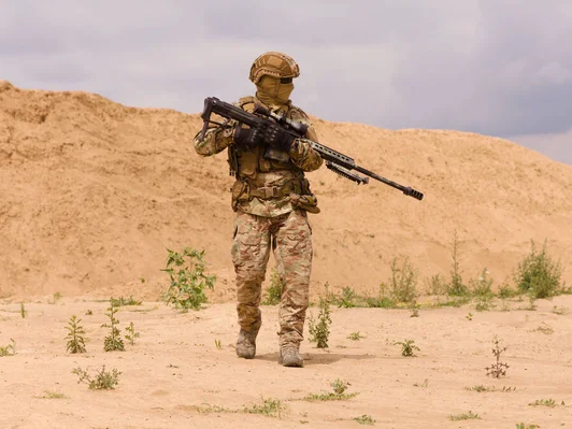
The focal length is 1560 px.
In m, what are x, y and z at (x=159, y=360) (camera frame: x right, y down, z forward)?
(-0.97, 1.12, 11.94)

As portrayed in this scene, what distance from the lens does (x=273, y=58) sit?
1300 cm

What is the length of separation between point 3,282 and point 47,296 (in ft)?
5.51

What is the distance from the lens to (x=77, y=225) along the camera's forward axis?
28.7 meters

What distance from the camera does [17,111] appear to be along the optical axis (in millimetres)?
32245

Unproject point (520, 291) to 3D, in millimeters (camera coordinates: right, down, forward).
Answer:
(3671, 1210, 24369)

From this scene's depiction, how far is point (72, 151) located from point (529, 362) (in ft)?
61.8

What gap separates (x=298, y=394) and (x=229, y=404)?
37.3 inches

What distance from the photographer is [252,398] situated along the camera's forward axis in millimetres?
10143

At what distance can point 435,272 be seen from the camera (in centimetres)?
3357

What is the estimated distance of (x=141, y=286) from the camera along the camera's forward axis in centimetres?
2538

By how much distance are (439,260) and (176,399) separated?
83.2 ft

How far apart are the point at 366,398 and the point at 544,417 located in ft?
4.59

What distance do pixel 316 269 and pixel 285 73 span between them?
18.0 m

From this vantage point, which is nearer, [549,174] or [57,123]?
[57,123]

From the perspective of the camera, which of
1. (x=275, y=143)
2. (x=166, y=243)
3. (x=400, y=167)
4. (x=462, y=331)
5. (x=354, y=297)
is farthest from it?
(x=400, y=167)

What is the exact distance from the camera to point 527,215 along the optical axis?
39.6m

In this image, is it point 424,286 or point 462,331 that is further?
point 424,286

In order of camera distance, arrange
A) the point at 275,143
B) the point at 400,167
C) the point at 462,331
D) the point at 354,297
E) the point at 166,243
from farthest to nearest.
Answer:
1. the point at 400,167
2. the point at 166,243
3. the point at 354,297
4. the point at 462,331
5. the point at 275,143

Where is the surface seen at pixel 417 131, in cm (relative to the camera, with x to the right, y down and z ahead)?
(376, -237, 4458)

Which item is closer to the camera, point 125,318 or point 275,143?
point 275,143

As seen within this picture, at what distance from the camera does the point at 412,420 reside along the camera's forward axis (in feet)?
30.7

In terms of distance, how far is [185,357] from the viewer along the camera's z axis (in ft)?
40.9
